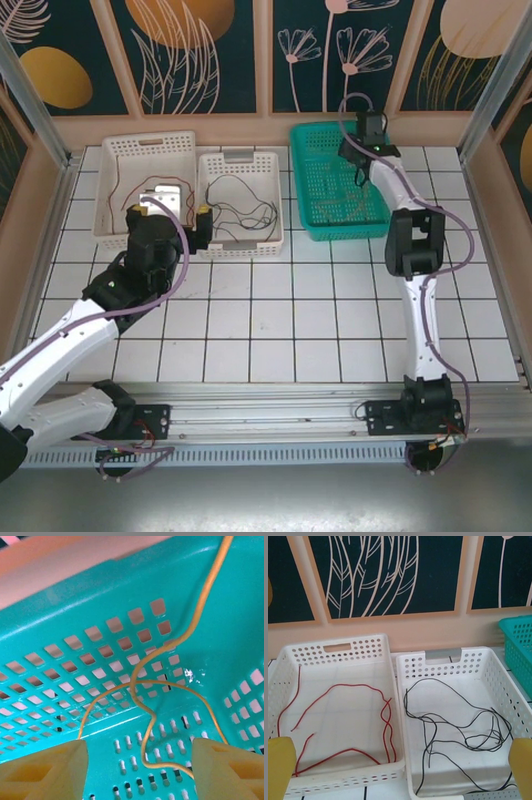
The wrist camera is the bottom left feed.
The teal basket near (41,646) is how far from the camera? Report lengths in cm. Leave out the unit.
9.8

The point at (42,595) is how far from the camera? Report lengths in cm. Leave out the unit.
9.0

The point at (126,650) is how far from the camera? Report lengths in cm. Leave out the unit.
11.7

